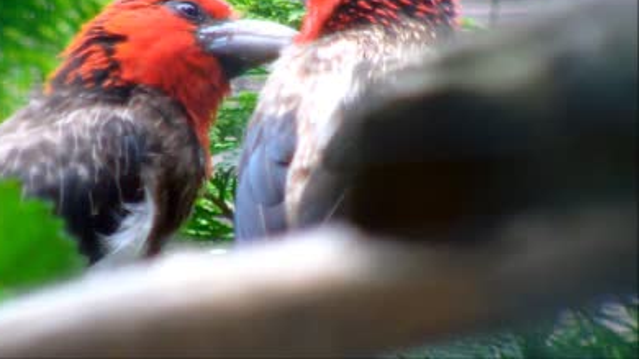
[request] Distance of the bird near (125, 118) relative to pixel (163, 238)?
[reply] Around 3.5 cm.
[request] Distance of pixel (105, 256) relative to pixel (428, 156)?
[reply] Around 24.3 cm.
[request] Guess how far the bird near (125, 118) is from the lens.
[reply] Around 53.7 cm.
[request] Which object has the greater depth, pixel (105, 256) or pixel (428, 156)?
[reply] Pixel (105, 256).
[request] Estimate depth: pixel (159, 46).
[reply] Around 56.1 cm.
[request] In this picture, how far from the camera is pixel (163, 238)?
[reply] Around 52.7 cm.
